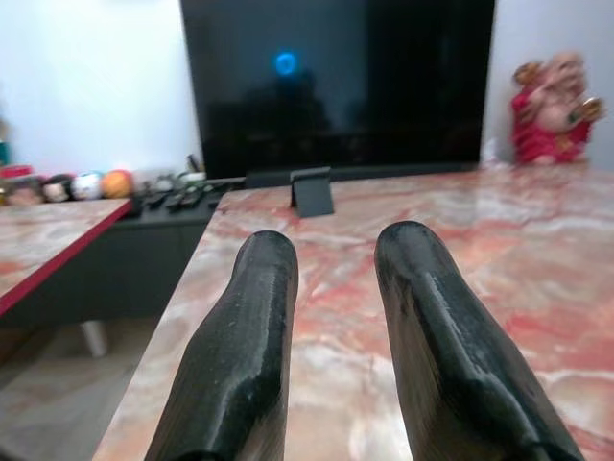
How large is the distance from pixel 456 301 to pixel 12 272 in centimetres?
65.2

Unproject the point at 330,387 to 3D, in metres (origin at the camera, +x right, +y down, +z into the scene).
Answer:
(0.016, 0.121, 0.301)

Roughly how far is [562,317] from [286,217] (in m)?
0.449

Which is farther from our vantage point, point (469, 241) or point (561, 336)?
point (469, 241)

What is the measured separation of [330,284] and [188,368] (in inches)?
15.44

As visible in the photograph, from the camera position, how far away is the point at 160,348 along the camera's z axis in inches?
14.07

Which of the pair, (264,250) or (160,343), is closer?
(264,250)

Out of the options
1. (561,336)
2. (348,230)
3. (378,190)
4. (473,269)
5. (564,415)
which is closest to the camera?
(564,415)

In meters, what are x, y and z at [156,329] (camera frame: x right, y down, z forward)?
(-0.150, 0.097, 0.383)

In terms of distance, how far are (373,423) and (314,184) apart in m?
0.488

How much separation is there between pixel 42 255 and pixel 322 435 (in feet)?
1.796

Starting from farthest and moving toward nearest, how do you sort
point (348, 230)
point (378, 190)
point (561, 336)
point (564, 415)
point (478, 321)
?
point (378, 190), point (348, 230), point (561, 336), point (564, 415), point (478, 321)

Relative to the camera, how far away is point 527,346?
0.330 m

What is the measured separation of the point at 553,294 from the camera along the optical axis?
0.402 meters

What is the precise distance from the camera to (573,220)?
0.589m

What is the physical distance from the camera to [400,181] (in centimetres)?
89.3

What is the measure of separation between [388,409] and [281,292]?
23.8cm

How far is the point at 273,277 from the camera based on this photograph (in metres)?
0.081

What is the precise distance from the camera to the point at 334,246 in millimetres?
559

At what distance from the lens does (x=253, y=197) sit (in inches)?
33.04

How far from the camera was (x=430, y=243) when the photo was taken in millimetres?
89

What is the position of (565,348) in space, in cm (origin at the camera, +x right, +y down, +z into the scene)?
(21.5, 9.8, 32.4)

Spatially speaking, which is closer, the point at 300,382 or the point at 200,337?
the point at 200,337
